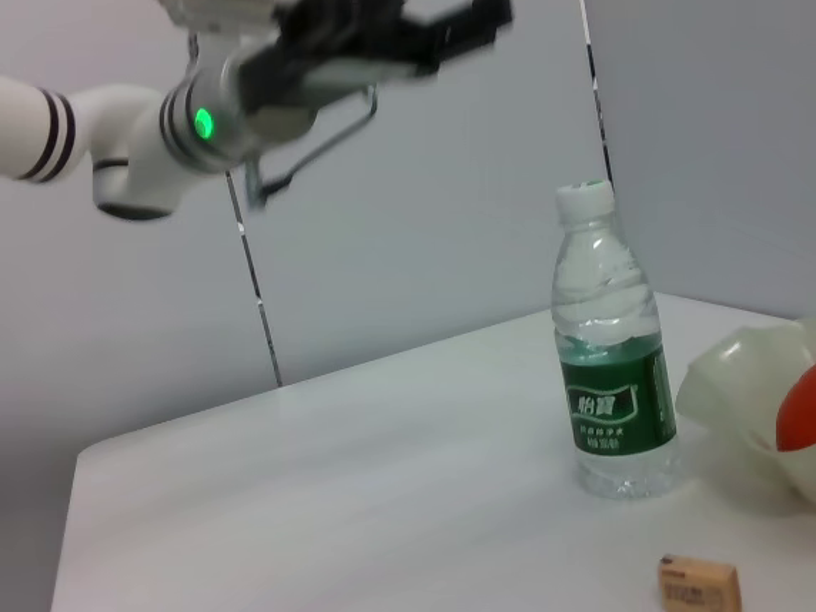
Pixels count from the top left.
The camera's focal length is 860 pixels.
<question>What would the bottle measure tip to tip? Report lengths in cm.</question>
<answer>17.9</answer>
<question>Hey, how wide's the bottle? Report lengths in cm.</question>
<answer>5.9</answer>
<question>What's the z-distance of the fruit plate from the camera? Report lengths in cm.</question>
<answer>53.6</answer>
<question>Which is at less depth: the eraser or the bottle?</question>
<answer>eraser</answer>
